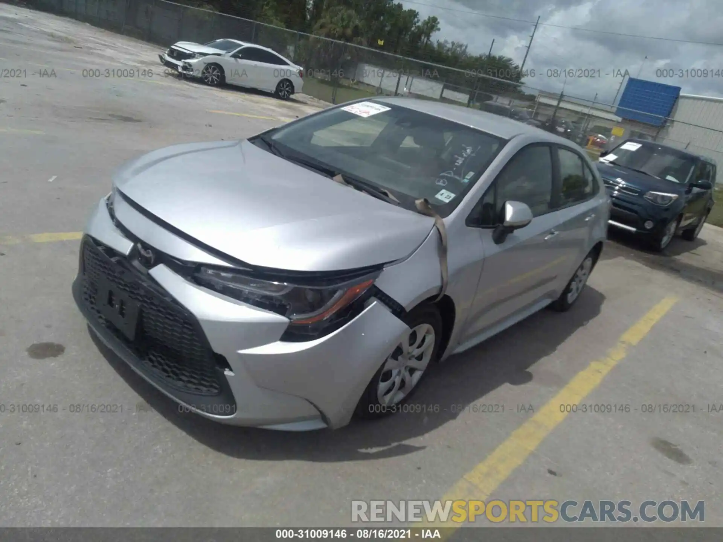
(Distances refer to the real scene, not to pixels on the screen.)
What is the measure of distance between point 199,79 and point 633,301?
51.0ft

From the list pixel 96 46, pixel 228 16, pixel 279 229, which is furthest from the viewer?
pixel 228 16

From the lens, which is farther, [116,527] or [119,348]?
[119,348]

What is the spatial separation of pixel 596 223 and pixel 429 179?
246 cm

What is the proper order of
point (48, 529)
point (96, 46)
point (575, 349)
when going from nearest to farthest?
point (48, 529)
point (575, 349)
point (96, 46)

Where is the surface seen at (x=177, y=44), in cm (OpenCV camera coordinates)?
(-562, -693, 1889)

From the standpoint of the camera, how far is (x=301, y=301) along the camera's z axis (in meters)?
2.76

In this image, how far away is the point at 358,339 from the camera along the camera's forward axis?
2.90 meters

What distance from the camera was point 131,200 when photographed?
3.19m

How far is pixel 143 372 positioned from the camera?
2.97 metres

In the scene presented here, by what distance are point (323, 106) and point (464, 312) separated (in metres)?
19.8

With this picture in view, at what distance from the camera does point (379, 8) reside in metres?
67.7

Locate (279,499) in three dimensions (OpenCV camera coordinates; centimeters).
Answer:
(-37, 104, 280)

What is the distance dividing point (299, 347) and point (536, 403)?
2.19 metres

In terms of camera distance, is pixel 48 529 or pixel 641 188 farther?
pixel 641 188

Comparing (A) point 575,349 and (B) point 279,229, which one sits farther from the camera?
(A) point 575,349

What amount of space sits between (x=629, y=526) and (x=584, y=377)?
5.51 feet

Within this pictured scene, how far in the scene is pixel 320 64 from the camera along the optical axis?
26578mm

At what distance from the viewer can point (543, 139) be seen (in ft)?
15.3

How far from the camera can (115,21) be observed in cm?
3234

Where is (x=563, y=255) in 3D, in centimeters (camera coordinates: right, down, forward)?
(165, -13, 502)

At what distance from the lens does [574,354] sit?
5.19m

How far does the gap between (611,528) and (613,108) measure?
25.7m
